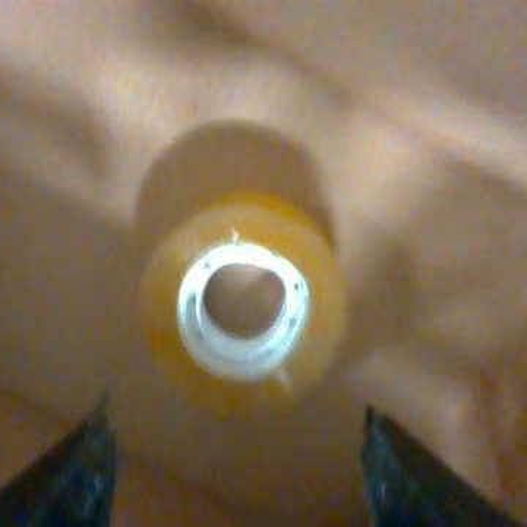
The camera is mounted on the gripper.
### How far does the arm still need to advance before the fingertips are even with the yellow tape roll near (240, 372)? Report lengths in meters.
0.04 m

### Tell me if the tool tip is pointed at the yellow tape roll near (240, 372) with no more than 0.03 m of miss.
yes

